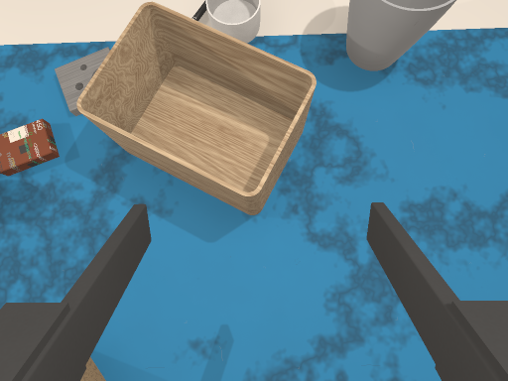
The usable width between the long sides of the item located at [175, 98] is 10.4 cm.
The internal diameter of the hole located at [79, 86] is 0.9 cm.
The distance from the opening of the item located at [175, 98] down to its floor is 9.1 cm.
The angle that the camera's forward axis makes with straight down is 12°.
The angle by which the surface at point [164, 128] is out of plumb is 90°.
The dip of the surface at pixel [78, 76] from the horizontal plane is 0°.
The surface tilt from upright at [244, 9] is 90°.
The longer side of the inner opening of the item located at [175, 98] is 15.4 cm.
